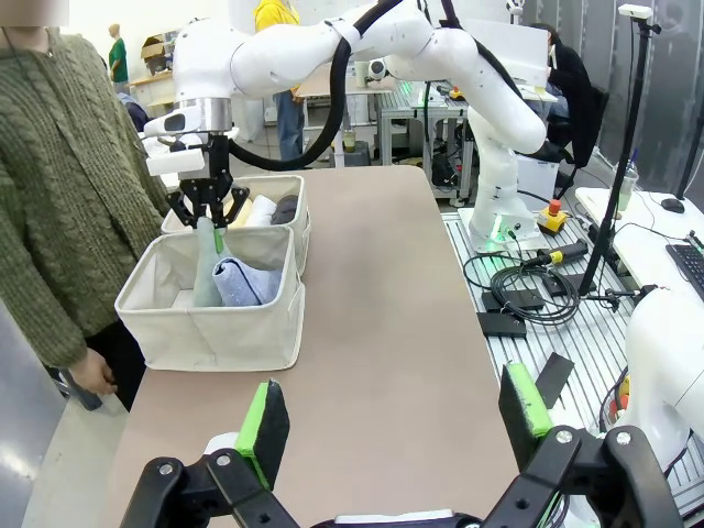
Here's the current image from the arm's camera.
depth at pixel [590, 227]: 1.110 m
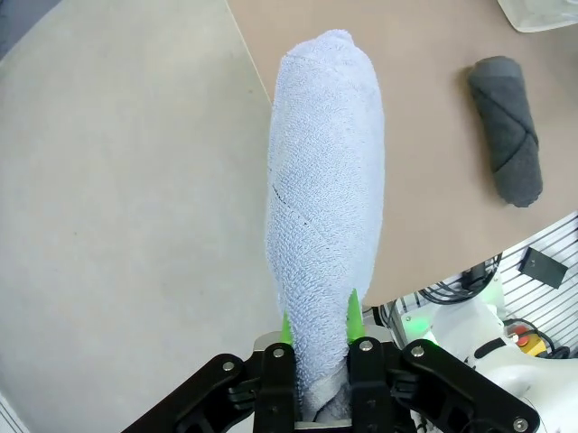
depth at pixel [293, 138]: 0.150 m
